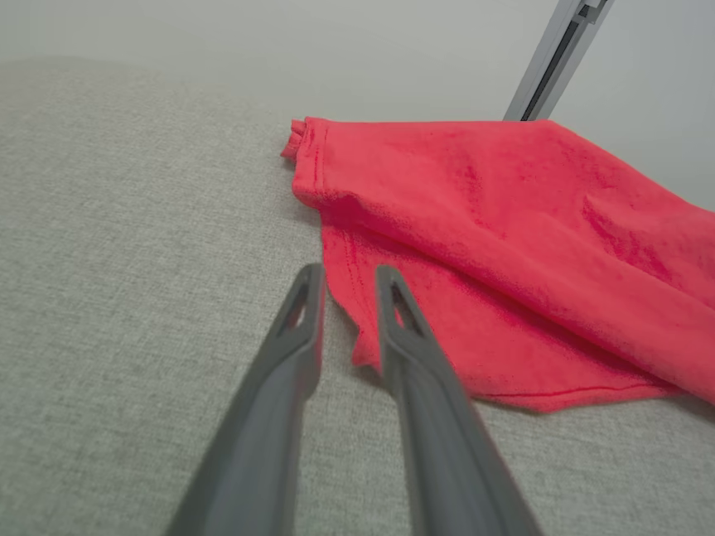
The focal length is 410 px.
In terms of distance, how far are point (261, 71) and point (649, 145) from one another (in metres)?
0.660

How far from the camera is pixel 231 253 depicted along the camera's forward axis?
0.199 meters

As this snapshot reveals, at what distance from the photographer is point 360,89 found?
639mm

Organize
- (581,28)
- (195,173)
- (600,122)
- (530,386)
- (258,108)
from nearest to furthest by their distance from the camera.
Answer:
(530,386)
(195,173)
(258,108)
(581,28)
(600,122)

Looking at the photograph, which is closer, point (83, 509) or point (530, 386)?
point (83, 509)

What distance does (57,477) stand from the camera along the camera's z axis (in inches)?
4.80

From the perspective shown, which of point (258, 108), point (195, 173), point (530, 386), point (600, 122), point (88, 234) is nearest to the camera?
point (530, 386)

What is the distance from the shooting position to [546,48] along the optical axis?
0.586 metres

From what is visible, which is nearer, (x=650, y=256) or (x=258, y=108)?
(x=650, y=256)

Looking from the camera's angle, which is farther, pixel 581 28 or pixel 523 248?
pixel 581 28

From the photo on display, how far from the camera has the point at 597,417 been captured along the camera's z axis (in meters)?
0.174

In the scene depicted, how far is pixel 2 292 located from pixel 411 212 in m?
0.177

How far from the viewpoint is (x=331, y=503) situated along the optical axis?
132 millimetres

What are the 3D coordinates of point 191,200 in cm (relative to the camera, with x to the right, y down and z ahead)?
(-9.1, -3.8, 22.3)

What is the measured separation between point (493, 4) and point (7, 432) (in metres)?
0.669

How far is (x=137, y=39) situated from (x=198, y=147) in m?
0.503

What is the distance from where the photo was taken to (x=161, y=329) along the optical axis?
0.162 metres

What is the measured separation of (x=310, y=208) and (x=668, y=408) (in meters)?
0.207

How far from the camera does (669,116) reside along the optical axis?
62.8 centimetres

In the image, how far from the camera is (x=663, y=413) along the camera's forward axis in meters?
0.183

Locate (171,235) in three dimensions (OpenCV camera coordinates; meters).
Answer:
(-0.091, -0.016, 0.199)

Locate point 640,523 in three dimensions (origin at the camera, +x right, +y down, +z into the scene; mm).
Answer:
(104, 94, 147)

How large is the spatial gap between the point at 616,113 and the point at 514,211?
1.862 ft
